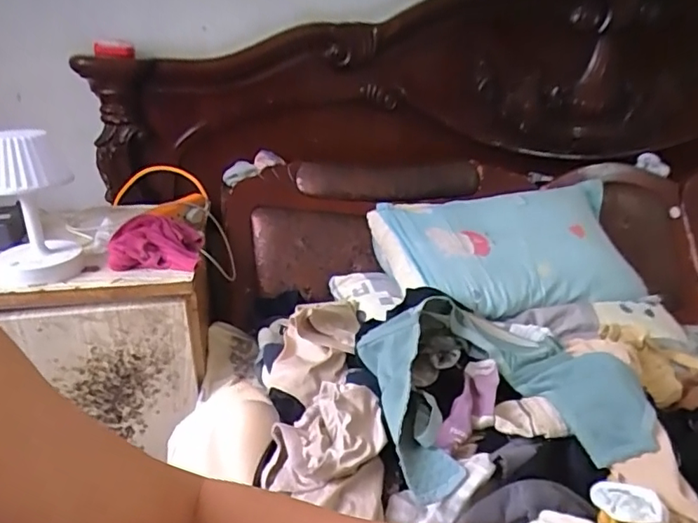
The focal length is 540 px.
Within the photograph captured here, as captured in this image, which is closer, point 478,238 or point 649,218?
point 478,238

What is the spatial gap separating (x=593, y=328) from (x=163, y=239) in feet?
2.460

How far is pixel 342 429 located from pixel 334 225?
55.9cm

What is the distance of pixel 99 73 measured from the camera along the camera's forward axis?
1039 mm

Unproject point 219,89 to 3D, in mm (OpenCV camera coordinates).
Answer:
(-291, -387, 1189)

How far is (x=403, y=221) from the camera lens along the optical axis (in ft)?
3.576

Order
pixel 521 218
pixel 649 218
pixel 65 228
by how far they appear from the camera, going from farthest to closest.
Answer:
pixel 649 218 → pixel 521 218 → pixel 65 228

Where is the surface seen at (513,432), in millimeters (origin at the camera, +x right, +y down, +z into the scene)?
(200, 211, 679)

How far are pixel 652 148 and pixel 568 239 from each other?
445 millimetres

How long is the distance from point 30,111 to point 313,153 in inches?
23.77

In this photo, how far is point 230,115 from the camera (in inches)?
47.51

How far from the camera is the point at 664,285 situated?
124.6 centimetres

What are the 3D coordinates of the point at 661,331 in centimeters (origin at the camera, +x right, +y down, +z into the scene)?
(55.1, 12.5, 99.7)

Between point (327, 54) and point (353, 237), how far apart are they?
39.3 cm

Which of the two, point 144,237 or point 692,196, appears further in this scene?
point 692,196

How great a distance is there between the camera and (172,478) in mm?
344

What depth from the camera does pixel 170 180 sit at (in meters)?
1.188

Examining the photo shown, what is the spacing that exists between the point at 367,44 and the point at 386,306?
0.588 m

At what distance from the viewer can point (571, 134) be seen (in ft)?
4.057

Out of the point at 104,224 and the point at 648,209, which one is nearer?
the point at 104,224

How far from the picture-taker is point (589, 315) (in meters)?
0.982

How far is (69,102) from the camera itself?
105.5 centimetres

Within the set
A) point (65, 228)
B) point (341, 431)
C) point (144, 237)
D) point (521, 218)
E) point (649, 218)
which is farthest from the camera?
point (649, 218)
